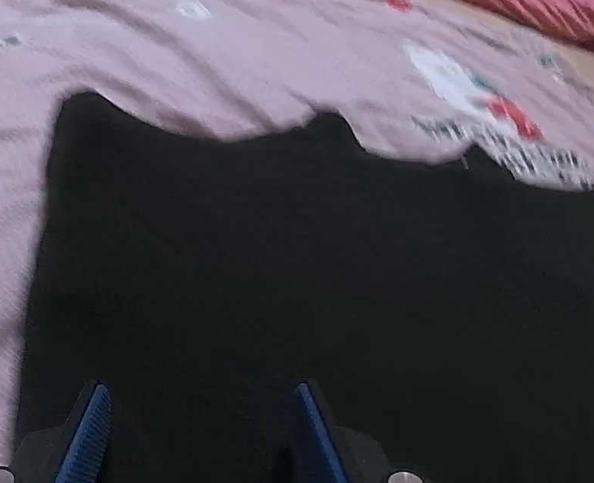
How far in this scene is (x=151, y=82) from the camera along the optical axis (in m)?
0.290

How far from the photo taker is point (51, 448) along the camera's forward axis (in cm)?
7.8

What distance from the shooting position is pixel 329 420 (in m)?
0.103

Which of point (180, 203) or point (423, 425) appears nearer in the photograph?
point (423, 425)

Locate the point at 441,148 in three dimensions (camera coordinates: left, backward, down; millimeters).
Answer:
(-115, -354, -73)

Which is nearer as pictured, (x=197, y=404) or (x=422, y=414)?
(x=197, y=404)

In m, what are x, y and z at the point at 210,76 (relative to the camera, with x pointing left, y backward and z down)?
(0.057, -0.314, -0.117)

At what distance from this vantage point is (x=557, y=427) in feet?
0.607

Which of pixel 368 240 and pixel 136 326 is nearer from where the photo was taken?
pixel 136 326

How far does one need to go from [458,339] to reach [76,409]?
0.164m

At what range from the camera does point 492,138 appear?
1.302ft

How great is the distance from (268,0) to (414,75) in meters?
0.168

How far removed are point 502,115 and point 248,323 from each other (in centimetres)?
39.1

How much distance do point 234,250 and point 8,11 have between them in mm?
343

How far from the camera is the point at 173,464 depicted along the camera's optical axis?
0.429 feet

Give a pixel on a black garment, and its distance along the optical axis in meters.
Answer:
[314, 290], 0.193 meters

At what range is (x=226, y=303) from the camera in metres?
0.174

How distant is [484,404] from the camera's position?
0.182 meters
